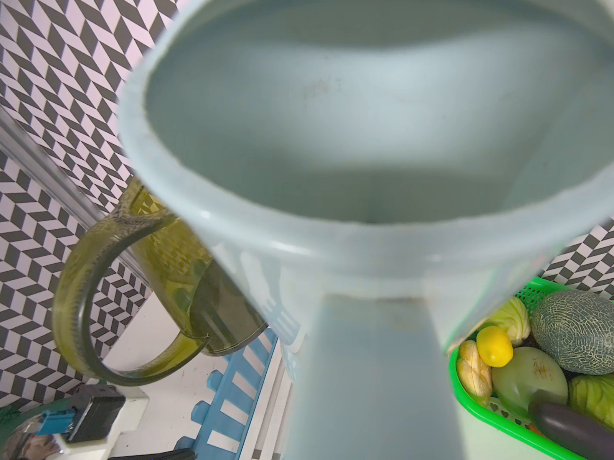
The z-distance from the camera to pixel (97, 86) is 15.5 in.
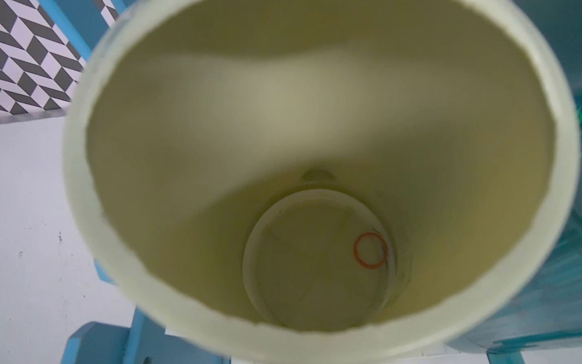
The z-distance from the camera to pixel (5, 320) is 10.8 in.
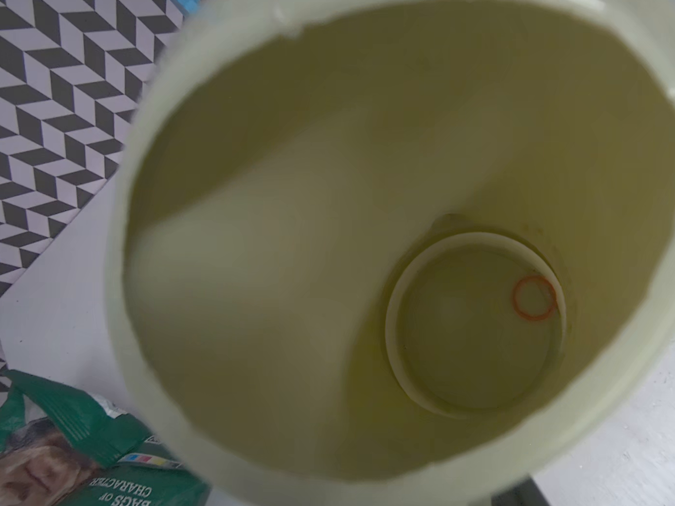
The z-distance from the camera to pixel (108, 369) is 15.2 in.
